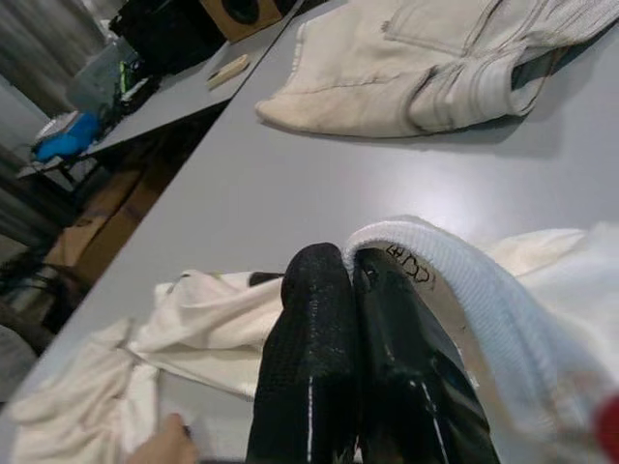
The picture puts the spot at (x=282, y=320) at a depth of 7.0 cm.
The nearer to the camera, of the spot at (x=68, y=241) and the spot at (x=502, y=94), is the spot at (x=502, y=94).
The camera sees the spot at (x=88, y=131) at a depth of 124.0 cm.
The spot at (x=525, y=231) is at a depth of 28.0 cm.
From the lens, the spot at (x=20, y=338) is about 101.5 cm away.
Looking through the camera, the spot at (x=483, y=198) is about 31.8 cm away.
